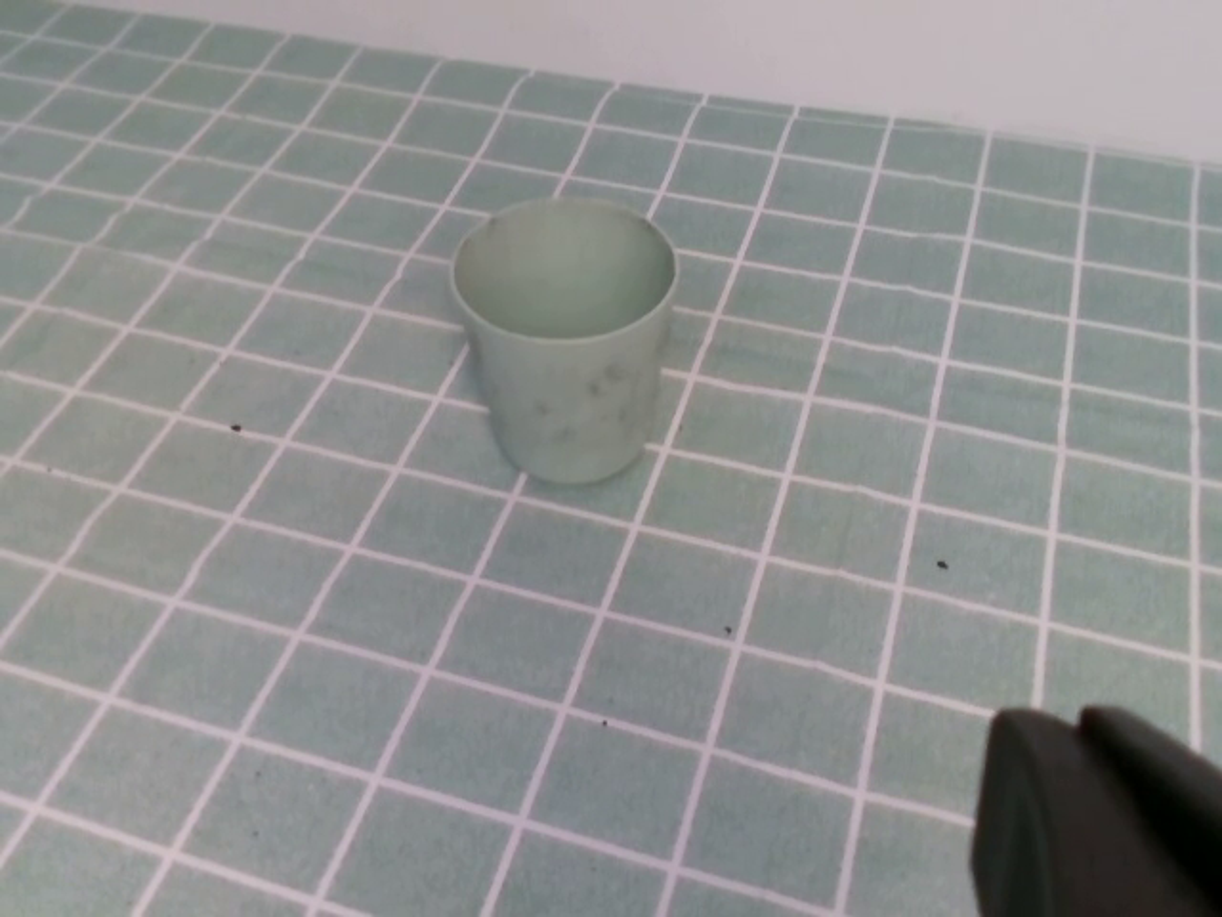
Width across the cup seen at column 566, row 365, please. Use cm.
7.0
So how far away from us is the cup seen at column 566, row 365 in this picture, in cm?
37.4
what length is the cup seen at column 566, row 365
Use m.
0.103
